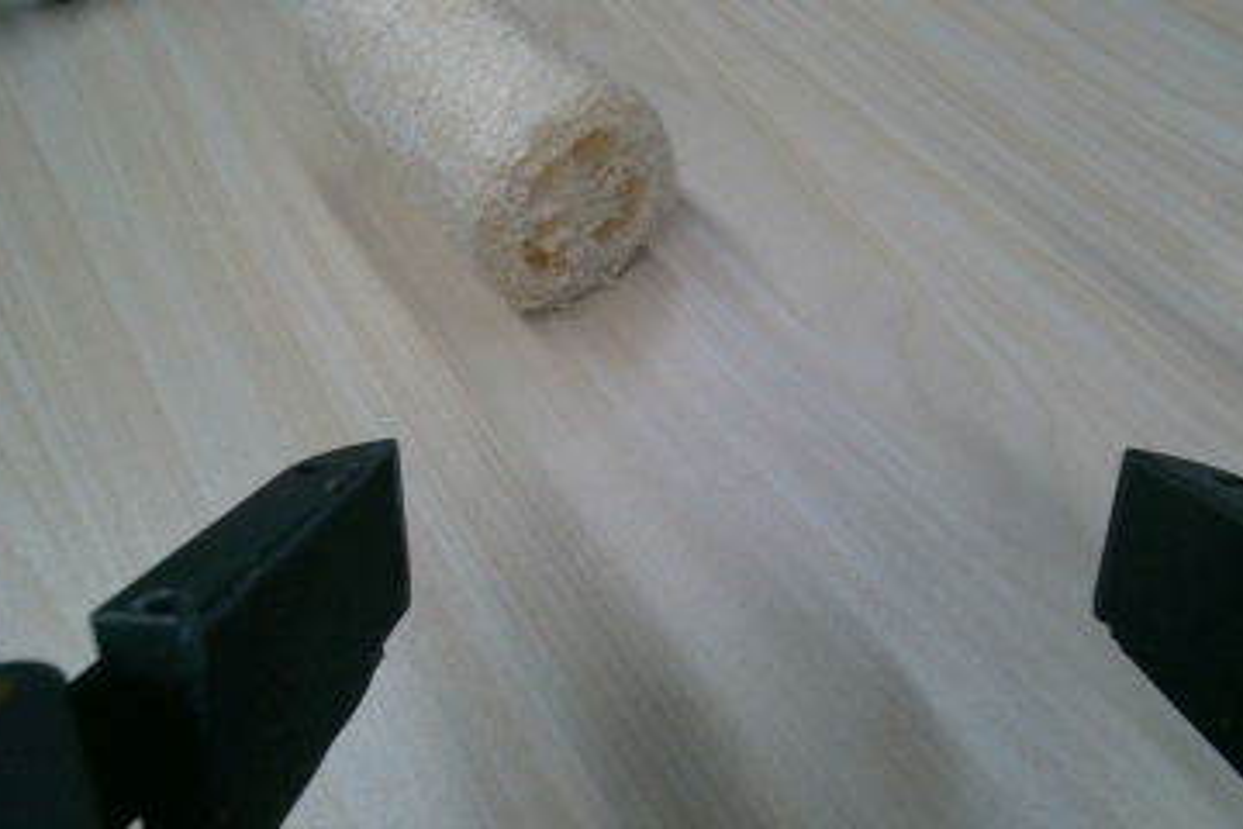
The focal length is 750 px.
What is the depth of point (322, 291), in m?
0.175
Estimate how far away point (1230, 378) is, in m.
0.160
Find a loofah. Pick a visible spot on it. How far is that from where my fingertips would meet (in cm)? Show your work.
Where the fingertips would meet: at (734, 458), depth ≈ 11.2 cm
Loofah: at (498, 146), depth ≈ 13.4 cm
Forward = object depth - fingertip depth = 13.4 - 11.2 = 2.2 cm
Right of the fingertips ≈ -4.0 cm
Down from the fingertips ≈ -5.4 cm
Distance = sqrt(forward^2 + right^2 + down^2) = sqrt(2.2^2 + (-4.0)^2 + (-5.4)^2) = 7.1 cm
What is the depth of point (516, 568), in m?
0.142
